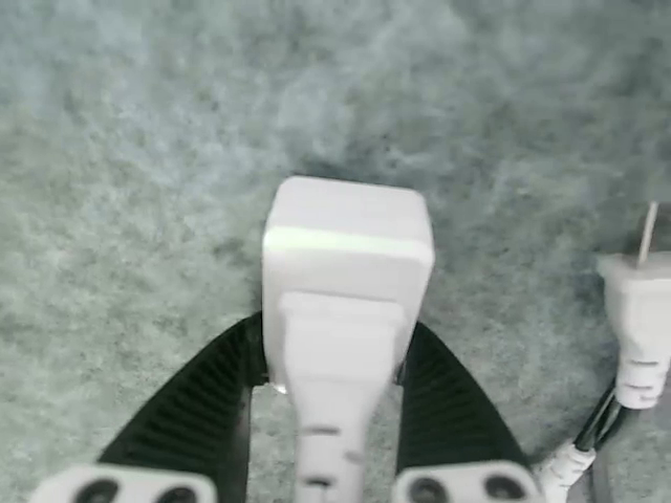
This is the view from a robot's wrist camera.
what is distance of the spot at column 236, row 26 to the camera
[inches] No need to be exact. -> 4 in
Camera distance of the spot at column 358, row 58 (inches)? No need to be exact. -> 4 in
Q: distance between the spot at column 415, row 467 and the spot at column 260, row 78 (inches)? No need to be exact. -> 3 in
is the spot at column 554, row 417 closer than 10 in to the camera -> yes
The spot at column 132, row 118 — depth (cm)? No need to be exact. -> 11 cm
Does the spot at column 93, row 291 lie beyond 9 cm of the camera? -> yes
